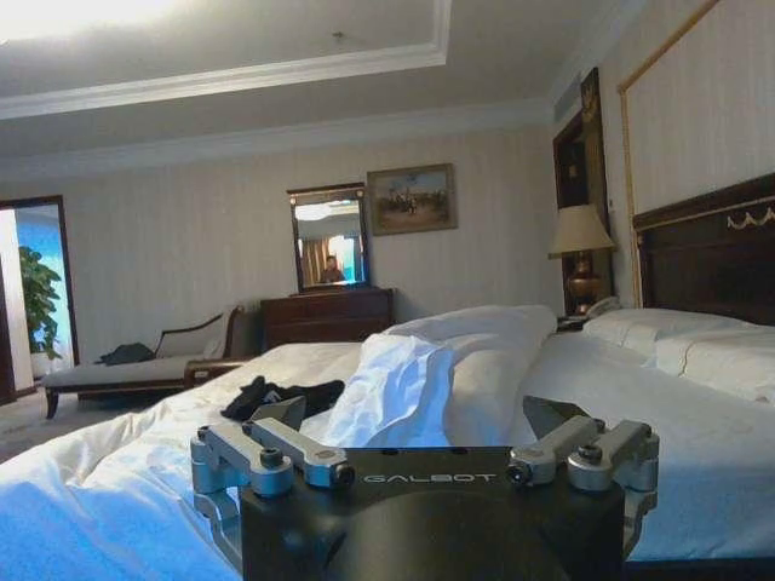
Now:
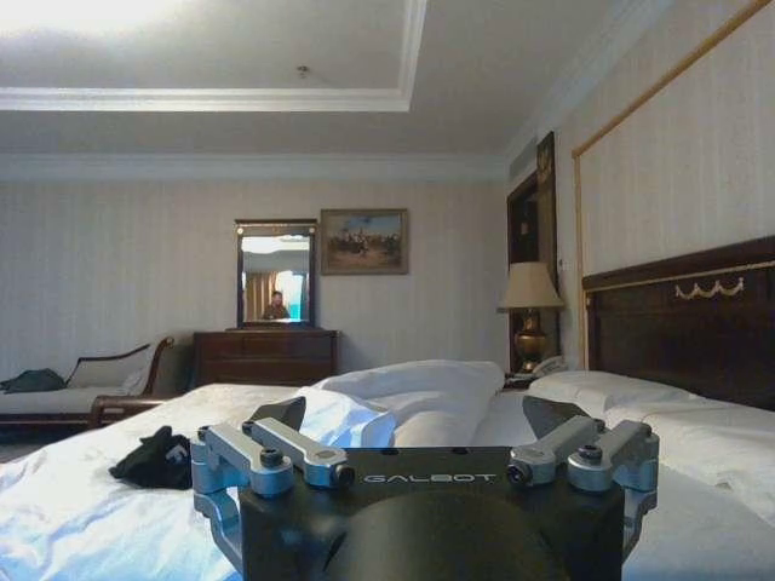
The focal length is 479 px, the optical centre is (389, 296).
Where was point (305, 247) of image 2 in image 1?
[355, 210]
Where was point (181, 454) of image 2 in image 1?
[275, 397]
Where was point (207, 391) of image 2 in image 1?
[281, 351]
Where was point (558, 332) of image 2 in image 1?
[612, 272]
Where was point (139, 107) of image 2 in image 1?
[190, 92]
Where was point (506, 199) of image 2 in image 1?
[552, 142]
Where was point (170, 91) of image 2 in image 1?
[216, 73]
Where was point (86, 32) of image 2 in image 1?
[138, 27]
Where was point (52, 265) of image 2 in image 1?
[130, 249]
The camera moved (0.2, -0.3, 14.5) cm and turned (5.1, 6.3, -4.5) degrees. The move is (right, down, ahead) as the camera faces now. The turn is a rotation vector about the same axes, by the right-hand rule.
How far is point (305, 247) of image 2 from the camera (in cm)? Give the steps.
Same point in image 1: (355, 210)
Lens distortion: small
Corrected for the turn = (355, 210) rotated by (-5.1, -6.3, 4.5) degrees = (307, 248)
Shift in x = 307 - 305 = 2 px, too small to triangulate
Depth by eye ≈ 427.1 cm
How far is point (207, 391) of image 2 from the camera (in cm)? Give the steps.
Same point in image 1: (281, 351)
Lens distortion: small
Corrected for the turn = (281, 351) rotated by (-5.1, -6.3, 4.5) degrees = (216, 386)
Shift in x = 216 - 207 = 9 px, too small to triangulate
Depth by eye ≈ 217.8 cm
